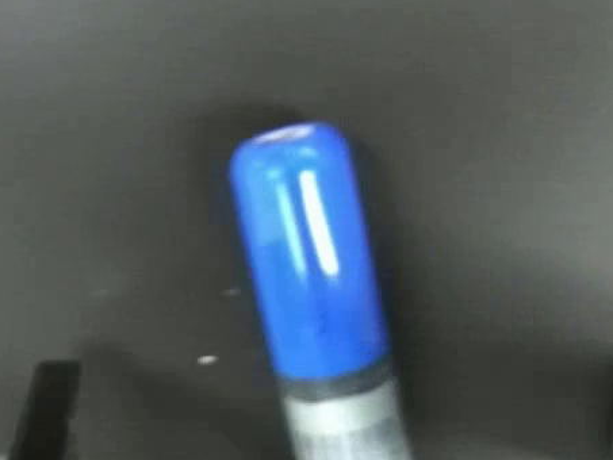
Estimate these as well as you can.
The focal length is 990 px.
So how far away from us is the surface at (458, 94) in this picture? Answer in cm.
Close to 15.6 centimetres.
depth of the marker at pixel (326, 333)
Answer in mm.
It's 153 millimetres away.
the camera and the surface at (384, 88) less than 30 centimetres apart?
yes
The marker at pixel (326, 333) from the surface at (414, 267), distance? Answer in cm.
Somewhere around 2.1 centimetres.
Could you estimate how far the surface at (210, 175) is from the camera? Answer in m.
I'd estimate 0.160 metres.
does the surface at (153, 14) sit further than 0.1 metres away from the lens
yes
